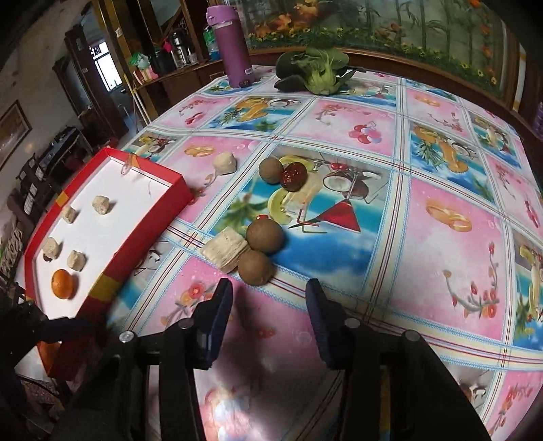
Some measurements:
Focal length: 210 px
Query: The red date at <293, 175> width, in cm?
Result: 2.2 centimetres or so.
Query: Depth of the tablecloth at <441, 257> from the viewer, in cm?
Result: The camera is 11.6 centimetres from the tablecloth at <441, 257>.
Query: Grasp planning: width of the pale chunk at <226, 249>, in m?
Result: Roughly 0.026 metres.
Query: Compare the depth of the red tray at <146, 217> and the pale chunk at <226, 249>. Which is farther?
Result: The red tray is the farther one.
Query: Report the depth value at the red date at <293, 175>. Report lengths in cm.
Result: About 16.5 centimetres from the camera.
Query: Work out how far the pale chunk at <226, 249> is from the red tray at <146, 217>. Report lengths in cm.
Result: Straight line: 8.1 centimetres.
